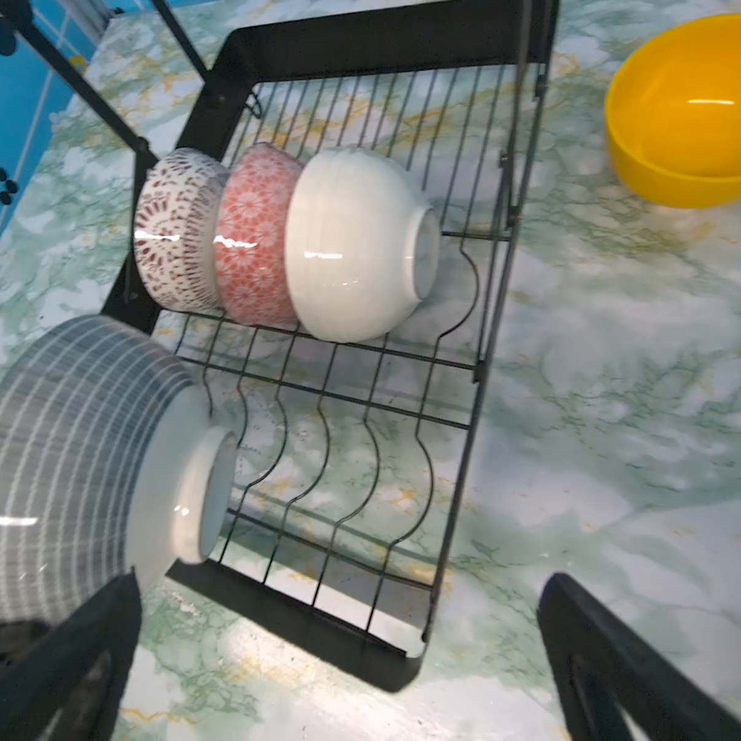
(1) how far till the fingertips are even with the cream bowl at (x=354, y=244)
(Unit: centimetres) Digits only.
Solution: 16.4
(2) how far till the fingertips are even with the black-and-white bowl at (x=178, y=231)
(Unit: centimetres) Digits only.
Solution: 22.0
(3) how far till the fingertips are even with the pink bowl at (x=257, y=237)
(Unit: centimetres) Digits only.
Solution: 18.7
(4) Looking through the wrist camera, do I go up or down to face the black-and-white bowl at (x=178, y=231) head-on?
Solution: up
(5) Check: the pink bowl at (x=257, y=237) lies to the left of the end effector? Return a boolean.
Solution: True
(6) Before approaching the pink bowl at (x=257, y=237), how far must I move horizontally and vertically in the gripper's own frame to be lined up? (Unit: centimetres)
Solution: 4.4 left, 4.0 up
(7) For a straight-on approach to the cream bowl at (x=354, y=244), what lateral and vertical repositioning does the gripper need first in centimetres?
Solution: 1.2 right, 4.1 up
